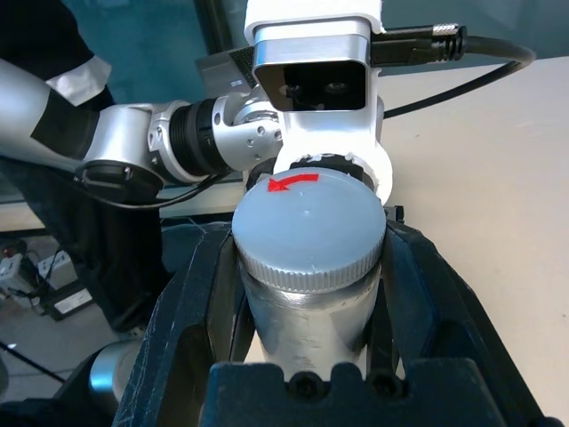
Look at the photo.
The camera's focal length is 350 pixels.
How far is the spot at pixel (186, 44) from me, looking through this camera? (in meters)
The depth is 1.263 m.

I'd like to know how much farther the spot at pixel (43, 288) is than the spot at pixel (77, 252) from where the camera is. (in meters)
The spot at pixel (43, 288) is 0.230 m farther back.

Figure out whether the spot at pixel (124, 221) or the spot at pixel (305, 24) is nearer the camera.
The nearer one is the spot at pixel (305, 24).

